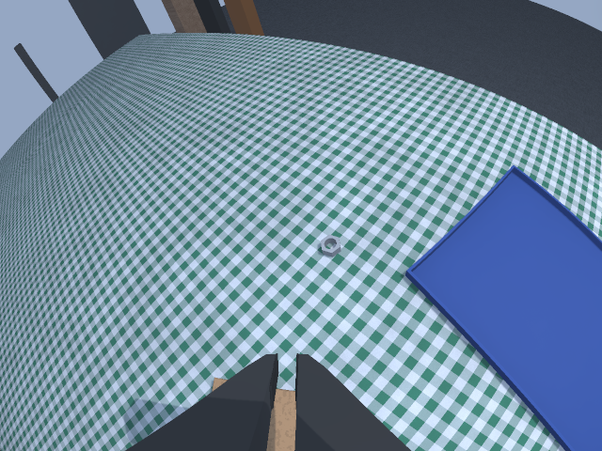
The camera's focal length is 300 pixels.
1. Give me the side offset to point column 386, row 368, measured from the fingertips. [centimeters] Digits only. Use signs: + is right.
+6.9
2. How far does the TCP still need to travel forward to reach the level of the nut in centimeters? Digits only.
13.7
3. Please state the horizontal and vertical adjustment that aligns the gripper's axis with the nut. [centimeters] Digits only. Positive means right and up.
(+3.0, +4.6)
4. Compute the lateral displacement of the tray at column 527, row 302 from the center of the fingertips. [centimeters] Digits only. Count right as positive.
+19.1
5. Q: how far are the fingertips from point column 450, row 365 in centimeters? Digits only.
13.8
